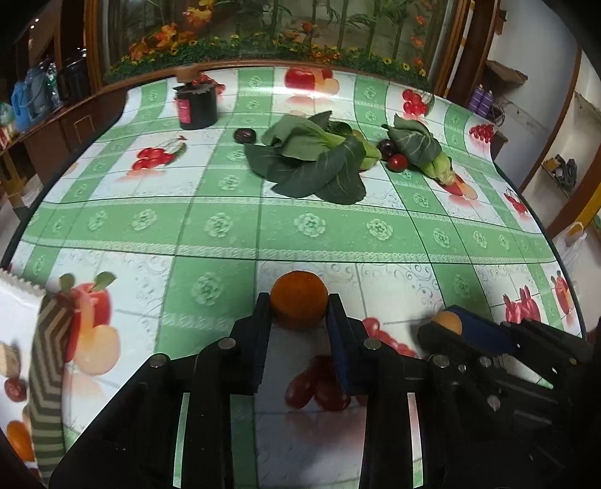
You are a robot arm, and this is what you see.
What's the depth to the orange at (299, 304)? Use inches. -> approximately 4.3 in
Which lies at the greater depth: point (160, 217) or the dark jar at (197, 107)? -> the dark jar at (197, 107)
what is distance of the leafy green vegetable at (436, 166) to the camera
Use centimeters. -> approximately 23.2 cm
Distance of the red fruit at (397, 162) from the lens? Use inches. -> approximately 9.3 in
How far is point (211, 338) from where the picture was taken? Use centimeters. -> approximately 11.6 cm
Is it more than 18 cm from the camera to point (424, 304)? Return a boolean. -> false
